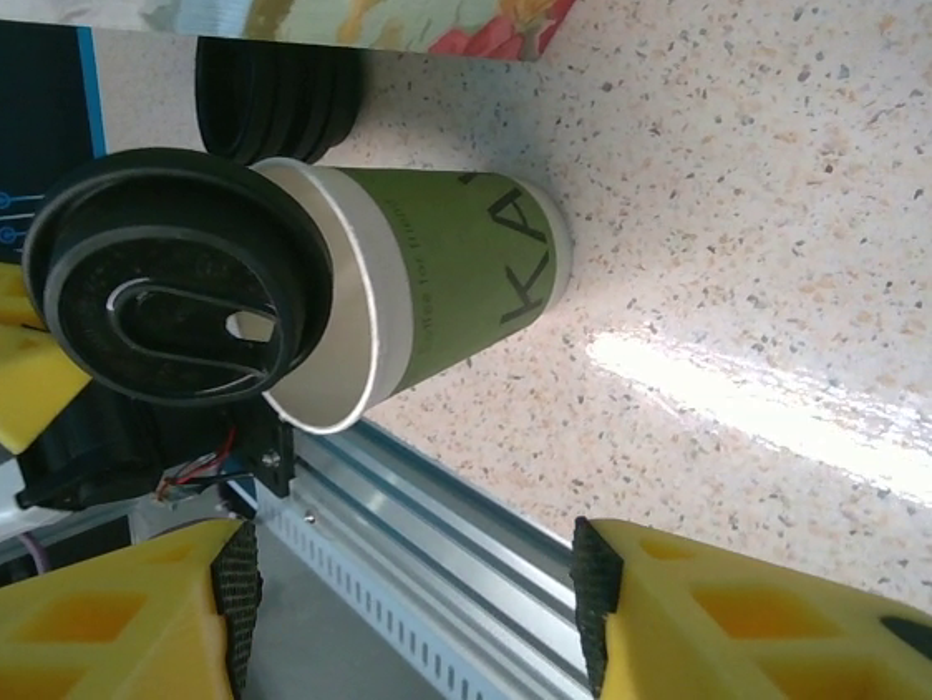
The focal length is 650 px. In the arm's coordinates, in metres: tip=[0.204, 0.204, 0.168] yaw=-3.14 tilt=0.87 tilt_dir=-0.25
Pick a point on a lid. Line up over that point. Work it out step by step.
Lid: pixel (179, 294)
Spot straight below the gripper: (810, 328)
Offset right in the picture ≈ -0.097 m
Offset up in the picture ≈ 0.019 m
Picture right, in the arm's axes = (cos(yaw), sin(yaw)) = (cos(-3.14), sin(-3.14)) = (-1.000, -0.002)
Picture up, in the arm's axes = (-sin(yaw), cos(yaw)) = (0.002, -1.000)
Move = offset right × picture right + offset up × picture up = -0.097 × (-1.000, -0.002) + 0.019 × (0.002, -1.000) = (0.097, -0.019) m
New position = tip + move = (0.204, 0.204) + (0.097, -0.019) = (0.301, 0.185) m
Distance to move = √(0.097² + (-0.019)²) = 0.099 m
Lined up before the move (within 0.02 m)? 0.099 ≥ 0.02, so no
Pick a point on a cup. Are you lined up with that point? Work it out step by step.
Cup: pixel (433, 286)
Spot straight below the gripper: (810, 328)
Offset right in the picture ≈ -0.075 m
Offset up in the picture ≈ 0.014 m
Picture right, in the arm's axes = (cos(yaw), sin(yaw)) = (cos(-3.14), sin(-3.14)) = (-1.000, -0.002)
Picture up, in the arm's axes = (-sin(yaw), cos(yaw)) = (0.002, -1.000)
Move = offset right × picture right + offset up × picture up = -0.075 × (-1.000, -0.002) + 0.014 × (0.002, -1.000) = (0.075, -0.014) m
New position = tip + move = (0.204, 0.204) + (0.075, -0.014) = (0.279, 0.190) m
Distance to move = √(0.075² + (-0.014)²) = 0.076 m
Lined up (within 0.02 m)? 0.076 ≥ 0.02, so no
